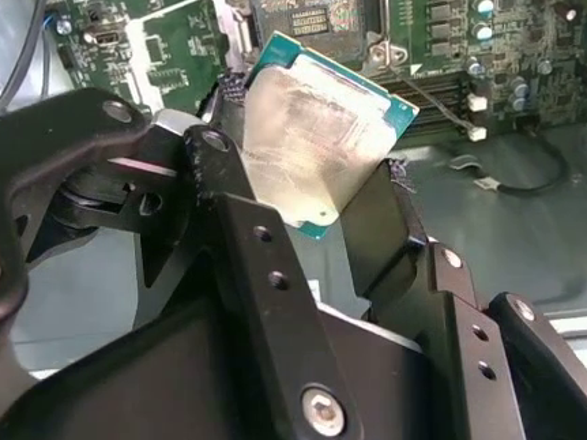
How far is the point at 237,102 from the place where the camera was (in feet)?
0.441

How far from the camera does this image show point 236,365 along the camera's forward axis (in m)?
0.071

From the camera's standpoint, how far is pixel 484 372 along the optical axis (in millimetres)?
90

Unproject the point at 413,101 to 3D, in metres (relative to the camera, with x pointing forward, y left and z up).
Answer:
(0.318, -0.071, 0.070)

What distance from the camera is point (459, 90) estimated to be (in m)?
0.311

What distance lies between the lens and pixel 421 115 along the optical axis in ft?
1.064

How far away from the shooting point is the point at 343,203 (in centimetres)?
15.9

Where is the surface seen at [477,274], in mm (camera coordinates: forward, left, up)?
(261, -86, -25)

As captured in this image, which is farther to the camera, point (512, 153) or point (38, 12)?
point (512, 153)

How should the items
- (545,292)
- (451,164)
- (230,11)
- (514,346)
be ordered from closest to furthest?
(514,346), (545,292), (230,11), (451,164)

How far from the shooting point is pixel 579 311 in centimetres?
23.4

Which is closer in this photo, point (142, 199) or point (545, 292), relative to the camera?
point (142, 199)

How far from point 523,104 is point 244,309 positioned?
298 mm

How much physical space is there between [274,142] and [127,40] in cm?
18.9

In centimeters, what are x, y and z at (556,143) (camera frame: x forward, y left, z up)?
(32.0, -15.4, 4.5)

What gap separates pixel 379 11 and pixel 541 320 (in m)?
0.213

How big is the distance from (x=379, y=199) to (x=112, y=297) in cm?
18.1

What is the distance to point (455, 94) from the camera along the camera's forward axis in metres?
0.313

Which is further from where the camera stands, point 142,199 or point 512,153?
point 512,153

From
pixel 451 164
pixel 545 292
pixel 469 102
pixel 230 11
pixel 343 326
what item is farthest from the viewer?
pixel 451 164

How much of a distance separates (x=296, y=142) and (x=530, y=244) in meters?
0.172

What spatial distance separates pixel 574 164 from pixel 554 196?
0.092ft

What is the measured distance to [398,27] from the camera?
0.290 meters
